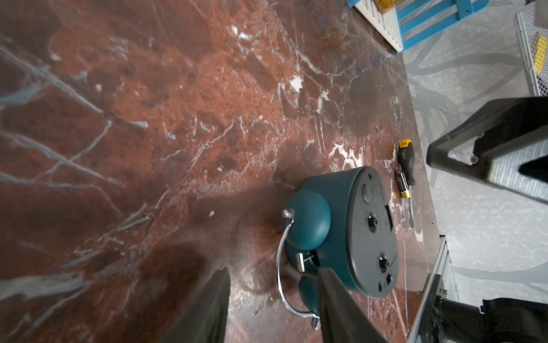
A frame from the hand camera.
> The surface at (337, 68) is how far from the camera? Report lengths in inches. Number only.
10.1
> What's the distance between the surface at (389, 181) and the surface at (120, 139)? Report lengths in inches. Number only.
14.4
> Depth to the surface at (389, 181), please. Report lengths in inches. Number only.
13.0
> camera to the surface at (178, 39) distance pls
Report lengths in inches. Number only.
4.5
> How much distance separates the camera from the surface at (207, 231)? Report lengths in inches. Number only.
4.3
